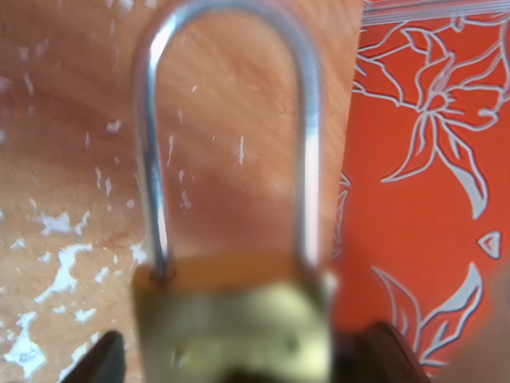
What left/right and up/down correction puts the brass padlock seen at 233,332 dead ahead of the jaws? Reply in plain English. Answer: 0.1 cm left and 0.3 cm up, then it's aligned.
